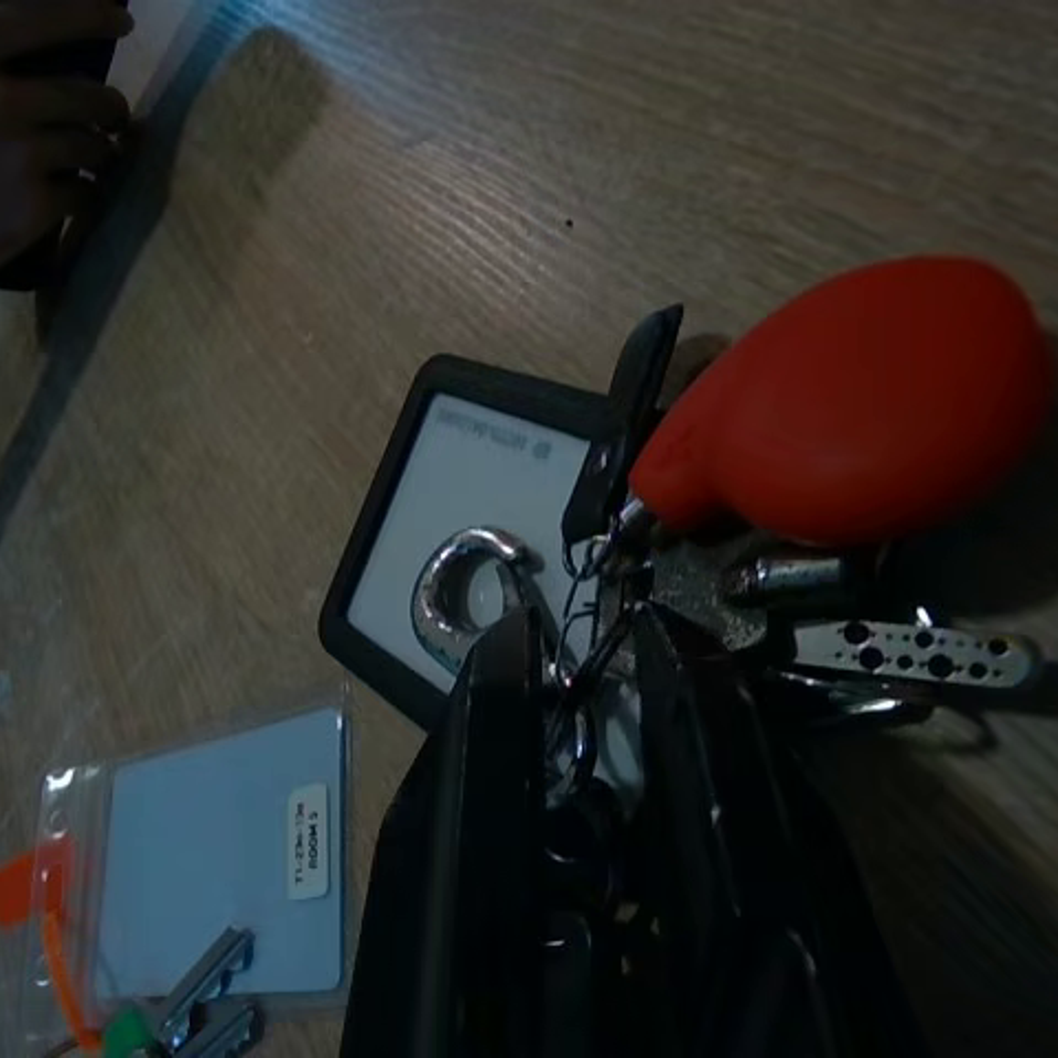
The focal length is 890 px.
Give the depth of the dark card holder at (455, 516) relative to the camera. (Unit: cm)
16.5cm
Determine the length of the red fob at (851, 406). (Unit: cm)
4.8cm
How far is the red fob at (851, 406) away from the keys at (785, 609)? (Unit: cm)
2.8cm
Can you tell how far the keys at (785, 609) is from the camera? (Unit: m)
0.107m
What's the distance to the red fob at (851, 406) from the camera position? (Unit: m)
0.091m
